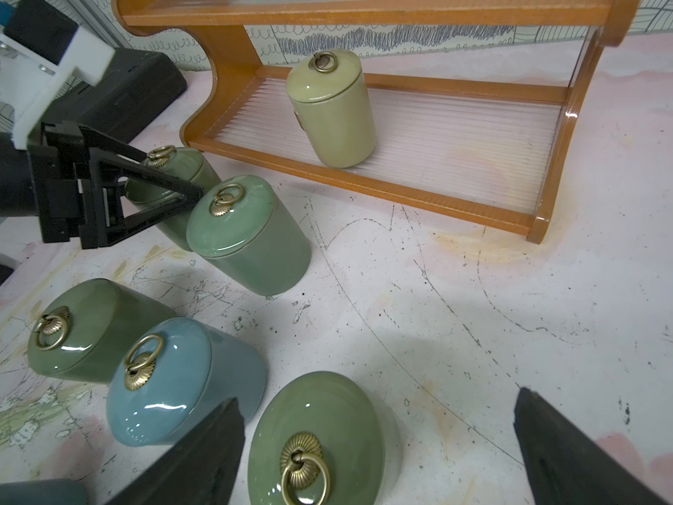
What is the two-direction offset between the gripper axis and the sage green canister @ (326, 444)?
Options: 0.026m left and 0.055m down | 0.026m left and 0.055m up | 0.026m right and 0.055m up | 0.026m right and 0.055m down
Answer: 0.026m left and 0.055m down
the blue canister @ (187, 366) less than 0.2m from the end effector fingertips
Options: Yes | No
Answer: Yes
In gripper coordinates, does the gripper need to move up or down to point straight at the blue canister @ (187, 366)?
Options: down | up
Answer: down
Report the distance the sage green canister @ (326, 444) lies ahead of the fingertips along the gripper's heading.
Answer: 0.023m.
